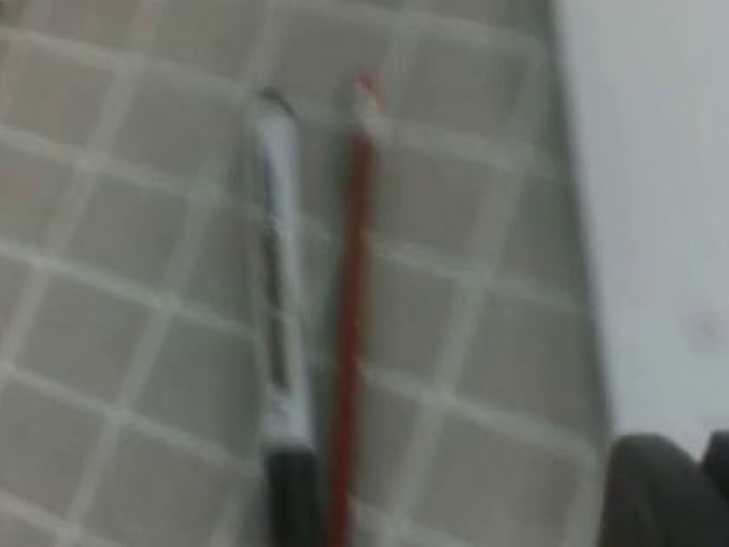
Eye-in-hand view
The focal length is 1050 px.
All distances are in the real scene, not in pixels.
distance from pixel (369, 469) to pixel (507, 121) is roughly 12.2 cm
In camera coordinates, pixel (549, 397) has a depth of 31.5 cm.
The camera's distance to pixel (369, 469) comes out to 31.6 cm.
